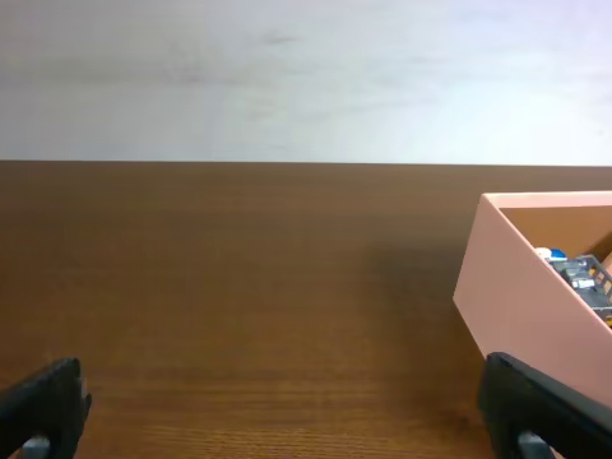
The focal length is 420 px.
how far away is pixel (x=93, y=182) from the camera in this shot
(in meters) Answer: 0.557 meters, roughly.
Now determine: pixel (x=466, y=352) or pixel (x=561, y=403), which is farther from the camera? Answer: It's pixel (x=466, y=352).
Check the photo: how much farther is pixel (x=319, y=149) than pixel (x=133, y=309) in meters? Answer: About 0.267 meters further away.
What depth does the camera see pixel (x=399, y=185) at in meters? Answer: It's 0.561 meters away.
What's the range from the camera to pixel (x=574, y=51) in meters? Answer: Depth: 0.539 meters.
